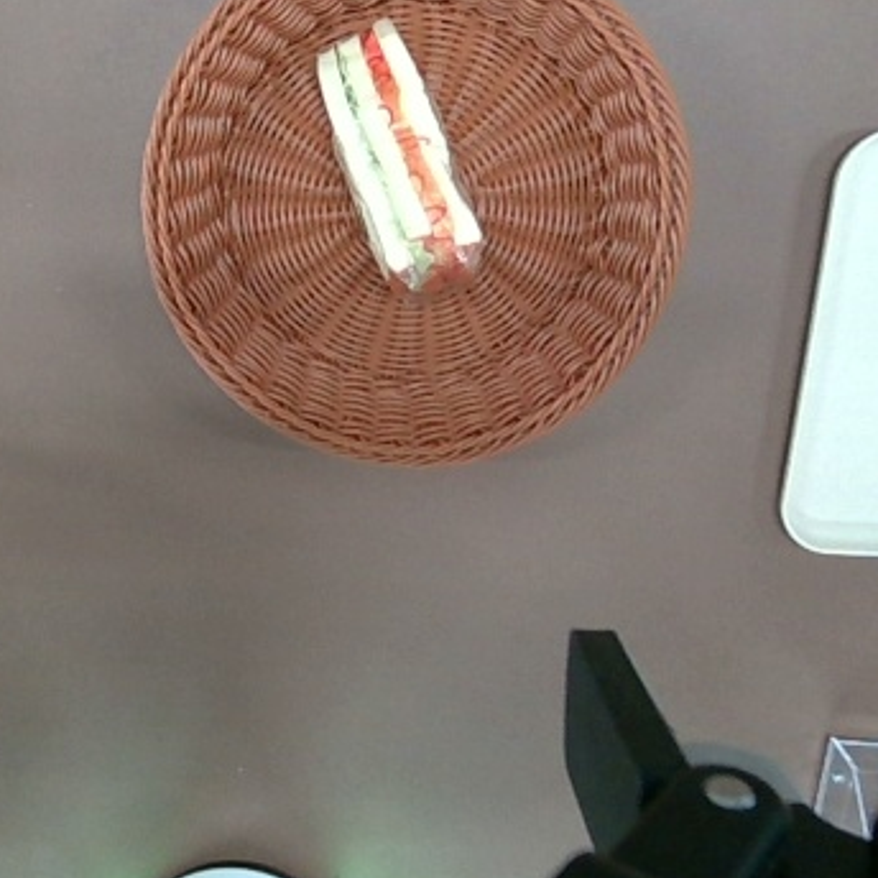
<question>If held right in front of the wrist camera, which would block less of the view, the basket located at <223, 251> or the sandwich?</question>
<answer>the sandwich</answer>
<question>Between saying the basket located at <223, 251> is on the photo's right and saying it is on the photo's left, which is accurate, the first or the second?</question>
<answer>the second</answer>
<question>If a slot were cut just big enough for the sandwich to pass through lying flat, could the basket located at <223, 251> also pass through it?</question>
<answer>no</answer>
